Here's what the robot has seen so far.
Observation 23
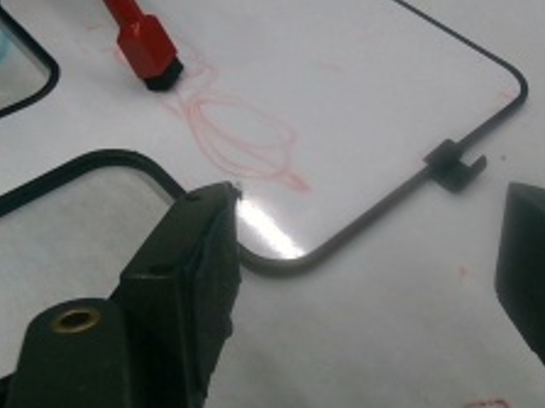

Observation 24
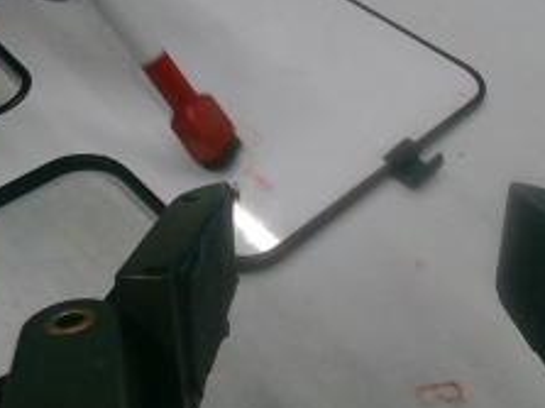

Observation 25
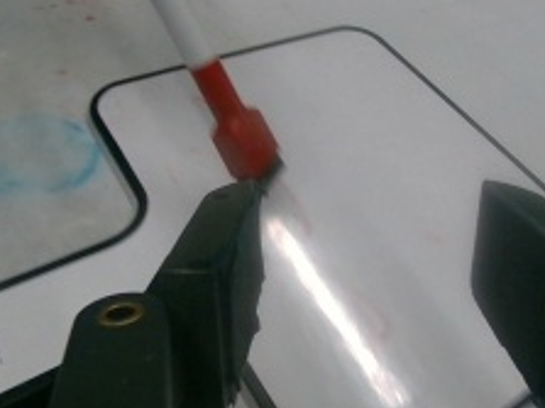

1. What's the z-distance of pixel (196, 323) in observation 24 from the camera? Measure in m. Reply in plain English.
About 0.079m from the camera.
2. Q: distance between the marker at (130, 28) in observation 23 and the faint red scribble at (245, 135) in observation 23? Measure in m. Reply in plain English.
My estimate is 0.058m.
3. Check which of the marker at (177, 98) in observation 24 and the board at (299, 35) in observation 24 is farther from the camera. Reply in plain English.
The farther one is the board.
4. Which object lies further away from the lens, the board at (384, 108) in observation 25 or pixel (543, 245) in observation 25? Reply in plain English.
My answer is the board at (384, 108) in observation 25.
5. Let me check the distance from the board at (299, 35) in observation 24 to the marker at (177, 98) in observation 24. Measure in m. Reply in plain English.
Close to 0.101m.
